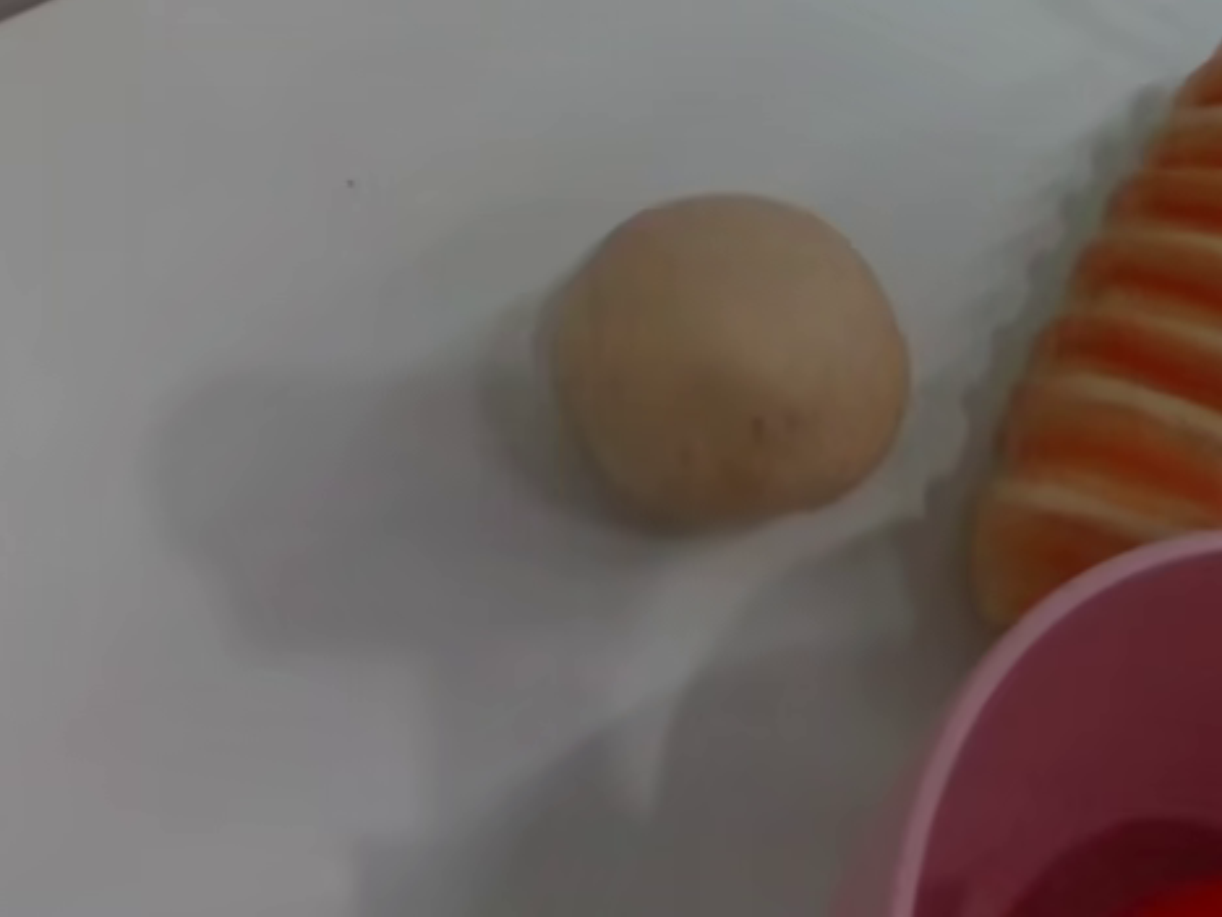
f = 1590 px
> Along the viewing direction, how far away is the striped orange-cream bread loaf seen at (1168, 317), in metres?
That's 0.274 m.
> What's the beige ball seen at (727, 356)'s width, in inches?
I'd put it at 2.4 in.
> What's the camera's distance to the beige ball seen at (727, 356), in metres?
I'd estimate 0.267 m.
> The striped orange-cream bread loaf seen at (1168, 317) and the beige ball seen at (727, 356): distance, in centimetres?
7.7 cm
